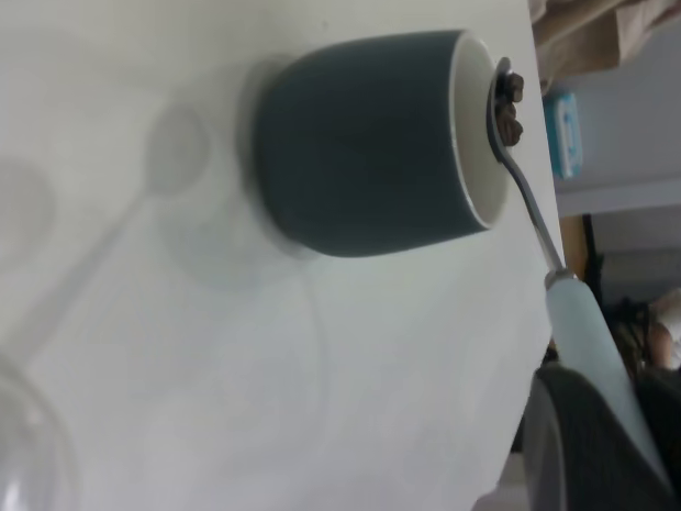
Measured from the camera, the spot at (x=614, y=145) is 163.0 cm away.
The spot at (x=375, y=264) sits 37.4 cm from the camera.
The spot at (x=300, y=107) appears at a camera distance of 25.9 cm.
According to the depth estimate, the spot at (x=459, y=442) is 47.2 cm from the camera.
